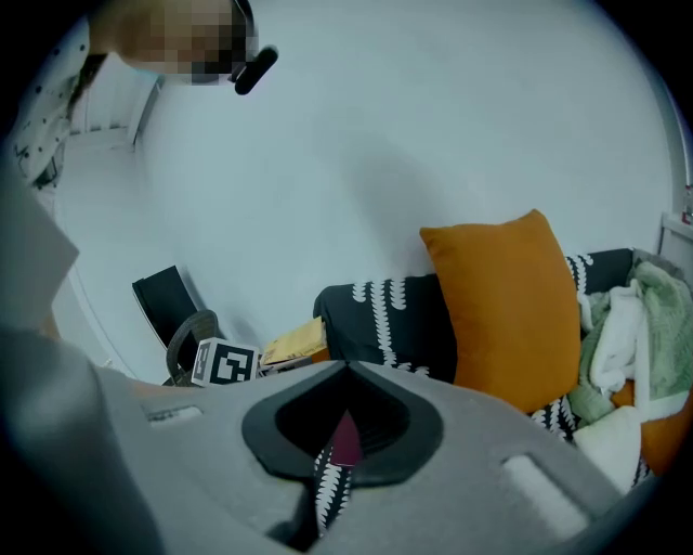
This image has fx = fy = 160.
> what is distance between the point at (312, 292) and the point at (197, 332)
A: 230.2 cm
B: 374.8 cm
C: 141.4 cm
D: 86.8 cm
D
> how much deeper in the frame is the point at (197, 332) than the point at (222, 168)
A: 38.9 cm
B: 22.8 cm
B
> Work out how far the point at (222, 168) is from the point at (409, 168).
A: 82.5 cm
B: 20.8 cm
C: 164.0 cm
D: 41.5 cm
A
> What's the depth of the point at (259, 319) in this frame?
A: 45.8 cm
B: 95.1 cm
B
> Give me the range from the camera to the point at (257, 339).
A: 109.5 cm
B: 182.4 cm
A
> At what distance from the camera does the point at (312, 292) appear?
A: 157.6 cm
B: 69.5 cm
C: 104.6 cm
B
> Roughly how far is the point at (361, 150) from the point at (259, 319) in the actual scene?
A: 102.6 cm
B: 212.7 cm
A
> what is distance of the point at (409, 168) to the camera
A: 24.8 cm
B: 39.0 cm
B
